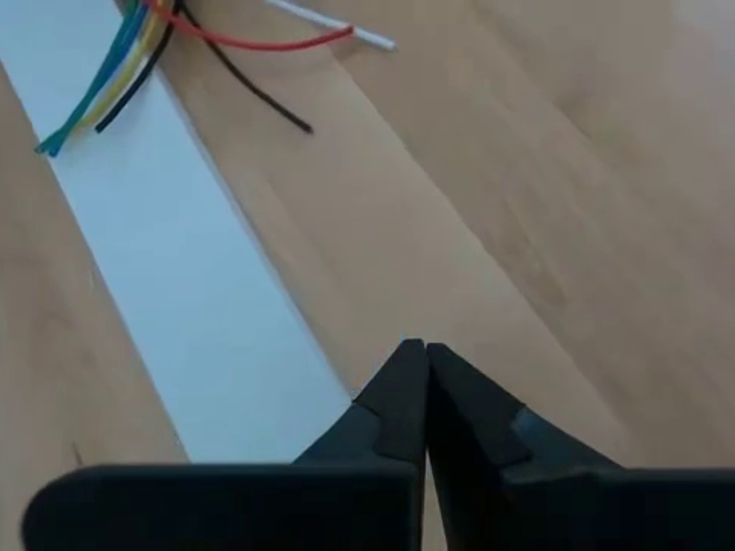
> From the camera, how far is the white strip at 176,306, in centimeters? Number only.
17.3
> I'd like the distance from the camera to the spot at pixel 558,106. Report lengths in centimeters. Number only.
16.4
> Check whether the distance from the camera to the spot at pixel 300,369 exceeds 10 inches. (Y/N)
N.
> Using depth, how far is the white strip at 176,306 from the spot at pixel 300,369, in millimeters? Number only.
50
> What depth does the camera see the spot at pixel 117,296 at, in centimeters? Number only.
17.9
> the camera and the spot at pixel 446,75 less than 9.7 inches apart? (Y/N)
Y.
